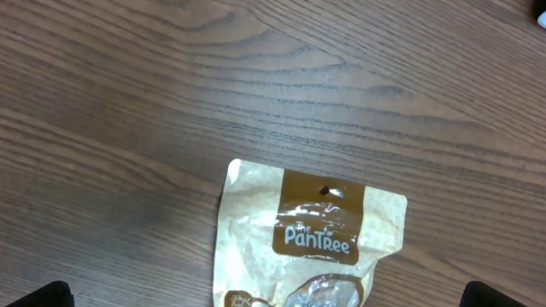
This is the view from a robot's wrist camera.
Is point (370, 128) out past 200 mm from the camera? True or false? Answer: True
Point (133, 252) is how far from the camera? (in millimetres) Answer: 274
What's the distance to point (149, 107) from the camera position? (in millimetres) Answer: 264
